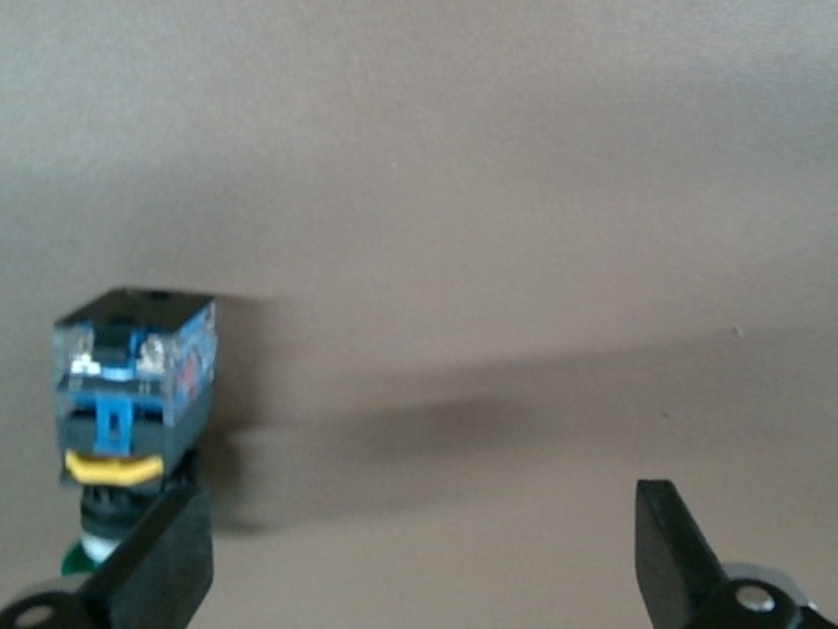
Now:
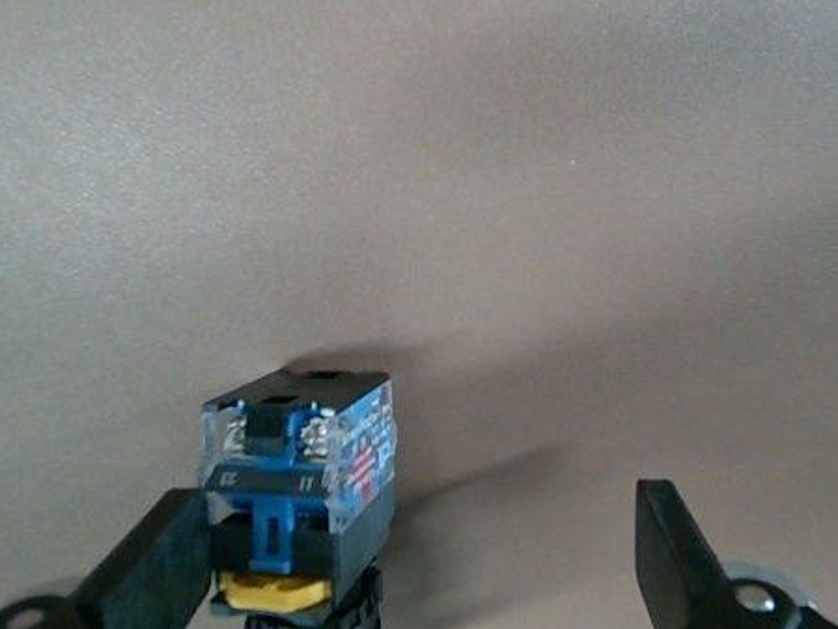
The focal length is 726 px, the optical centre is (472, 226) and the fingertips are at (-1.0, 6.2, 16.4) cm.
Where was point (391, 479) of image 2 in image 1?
[211, 380]
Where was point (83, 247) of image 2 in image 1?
out of view
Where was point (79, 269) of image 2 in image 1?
out of view
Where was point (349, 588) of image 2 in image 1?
[176, 465]
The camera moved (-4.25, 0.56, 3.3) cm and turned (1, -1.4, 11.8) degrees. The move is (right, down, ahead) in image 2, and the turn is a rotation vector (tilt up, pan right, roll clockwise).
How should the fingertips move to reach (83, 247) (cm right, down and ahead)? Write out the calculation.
Same point in image 1: out of view, so can't triangulate
Estimated depth ≈ 16.7 cm
Right of the camera = (x - centre x) × depth / focal length = (83 - 472) × 16.7 / 726 = -8.9 cm
Down from the camera = (y - centre y) × depth / focal length = (247 - 226) × 16.7 / 726 = 0.5 cm
Offset = (right, down, depth) - fingertips = (-8.9, 0.5, 16.7) - (-1.0, 6.2, 16.4) = (-7.9, -5.7, 0.3) cm
Is that point where the fingertips would close? no
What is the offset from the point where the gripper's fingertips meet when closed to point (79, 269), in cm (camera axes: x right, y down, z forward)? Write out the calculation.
Same point in image 1: out of view, so can't triangulate
Estimated depth ≈ 16.7 cm
Right of the camera = (x - centre x) × depth / focal length = (79 - 472) × 16.7 / 726 = -9.0 cm
Down from the camera = (y - centre y) × depth / focal length = (269 - 226) × 16.7 / 726 = 1.0 cm
Offset = (right, down, depth) - fingertips = (-9.0, 1.0, 16.7) - (-1.0, 6.2, 16.4) = (-8.0, -5.2, 0.3) cm
Is that point where the fingertips would close? no
